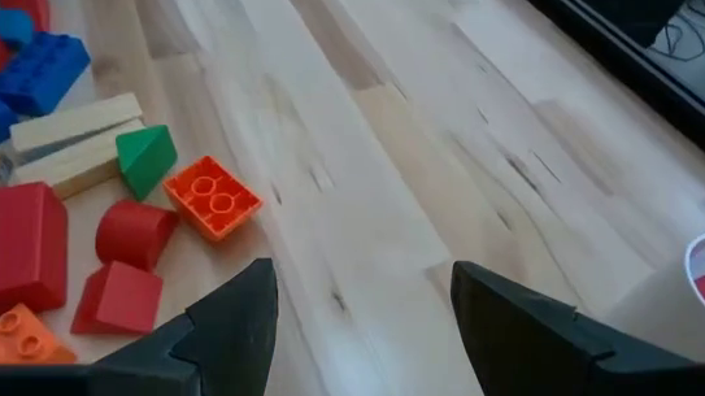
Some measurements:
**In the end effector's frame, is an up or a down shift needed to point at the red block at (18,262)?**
Down

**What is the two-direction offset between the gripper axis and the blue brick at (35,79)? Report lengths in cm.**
Left: 20.6 cm and up: 3.6 cm

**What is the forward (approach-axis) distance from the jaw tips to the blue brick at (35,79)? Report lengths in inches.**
7.6 in

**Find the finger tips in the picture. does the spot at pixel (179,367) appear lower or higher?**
Lower

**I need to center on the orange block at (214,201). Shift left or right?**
Left

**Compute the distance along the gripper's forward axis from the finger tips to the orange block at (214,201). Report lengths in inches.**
4.9 in

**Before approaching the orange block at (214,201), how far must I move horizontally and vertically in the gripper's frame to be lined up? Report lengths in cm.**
Left: 7.4 cm and down: 2.5 cm

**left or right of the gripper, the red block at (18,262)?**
Left

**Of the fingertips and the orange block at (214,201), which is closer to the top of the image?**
The orange block at (214,201)

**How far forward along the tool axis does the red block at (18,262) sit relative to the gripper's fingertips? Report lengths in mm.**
76 mm

